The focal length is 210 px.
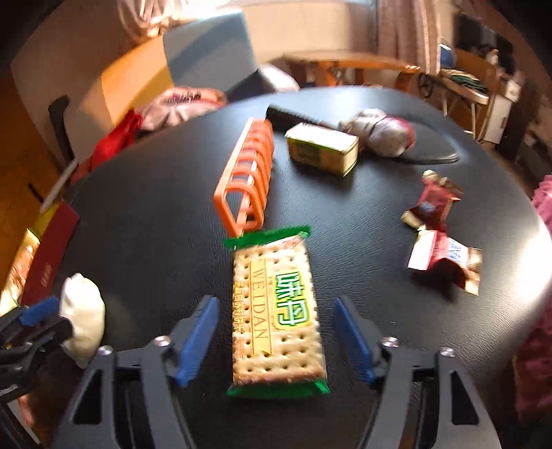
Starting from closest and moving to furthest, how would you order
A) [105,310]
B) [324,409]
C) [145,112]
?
[324,409] < [105,310] < [145,112]

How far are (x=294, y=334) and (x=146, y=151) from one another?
0.429m

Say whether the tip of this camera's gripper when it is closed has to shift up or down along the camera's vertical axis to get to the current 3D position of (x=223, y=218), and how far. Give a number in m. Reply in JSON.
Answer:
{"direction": "up", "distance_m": 0.053}

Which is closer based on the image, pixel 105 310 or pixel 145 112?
pixel 105 310

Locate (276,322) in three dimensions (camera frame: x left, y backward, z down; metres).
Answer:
(0.000, -0.108, 0.043)

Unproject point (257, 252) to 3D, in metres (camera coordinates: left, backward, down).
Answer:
(0.012, -0.139, 0.007)

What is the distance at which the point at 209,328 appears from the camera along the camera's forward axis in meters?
0.096

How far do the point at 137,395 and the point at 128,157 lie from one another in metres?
0.451

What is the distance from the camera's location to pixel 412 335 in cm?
10.6

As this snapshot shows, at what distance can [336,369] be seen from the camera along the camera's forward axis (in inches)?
4.18

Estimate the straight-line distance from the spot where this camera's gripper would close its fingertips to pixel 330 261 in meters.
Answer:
0.048

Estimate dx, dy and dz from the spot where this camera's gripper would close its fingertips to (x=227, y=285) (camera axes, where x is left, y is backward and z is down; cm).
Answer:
(3.6, -2.1, -0.5)

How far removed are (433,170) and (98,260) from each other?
0.419 metres

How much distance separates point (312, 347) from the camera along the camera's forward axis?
0.315ft

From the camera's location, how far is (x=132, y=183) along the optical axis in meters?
0.276

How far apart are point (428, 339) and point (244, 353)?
11.6 cm

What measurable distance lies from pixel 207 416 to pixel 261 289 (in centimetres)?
9.5

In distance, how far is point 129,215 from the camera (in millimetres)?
229

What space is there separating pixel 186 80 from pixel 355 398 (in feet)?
3.549

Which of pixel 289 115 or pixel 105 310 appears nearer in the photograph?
pixel 105 310

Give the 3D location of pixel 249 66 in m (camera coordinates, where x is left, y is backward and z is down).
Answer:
(0.110, -0.681, -0.760)

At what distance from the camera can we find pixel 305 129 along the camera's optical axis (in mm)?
205

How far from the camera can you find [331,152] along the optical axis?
0.184 meters

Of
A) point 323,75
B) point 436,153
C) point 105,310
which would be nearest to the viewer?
point 105,310

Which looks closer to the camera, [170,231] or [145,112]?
[170,231]

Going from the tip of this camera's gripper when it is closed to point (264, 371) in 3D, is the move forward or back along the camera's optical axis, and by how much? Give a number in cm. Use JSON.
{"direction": "back", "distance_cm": 3.6}

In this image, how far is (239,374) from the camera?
0.306 feet
